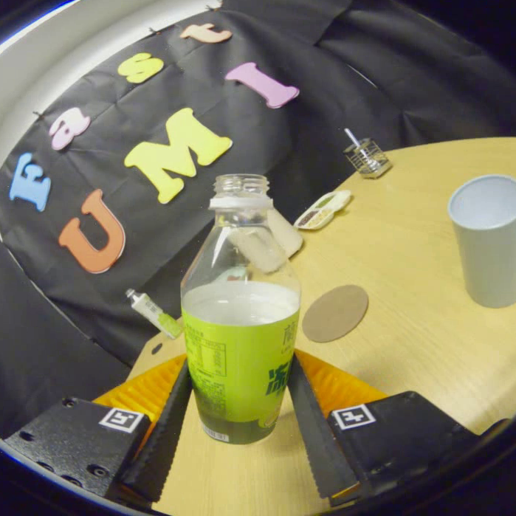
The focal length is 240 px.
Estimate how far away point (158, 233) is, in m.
0.829
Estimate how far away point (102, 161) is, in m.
0.777
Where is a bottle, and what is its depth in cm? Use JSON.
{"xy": [238, 310], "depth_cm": 10.4}
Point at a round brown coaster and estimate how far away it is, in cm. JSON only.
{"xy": [320, 330], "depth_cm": 27.8}
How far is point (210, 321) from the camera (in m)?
0.104
